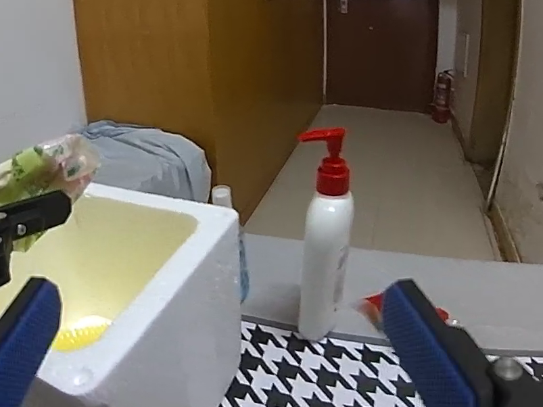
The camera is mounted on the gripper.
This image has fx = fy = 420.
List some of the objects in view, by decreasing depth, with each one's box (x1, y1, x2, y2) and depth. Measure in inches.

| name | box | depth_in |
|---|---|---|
| red fire extinguisher | [431, 70, 454, 124] | 126.5 |
| gray cloth | [80, 120, 212, 202] | 55.1 |
| clear plastic bottle | [212, 185, 250, 302] | 15.4 |
| white pump bottle | [298, 128, 354, 341] | 12.7 |

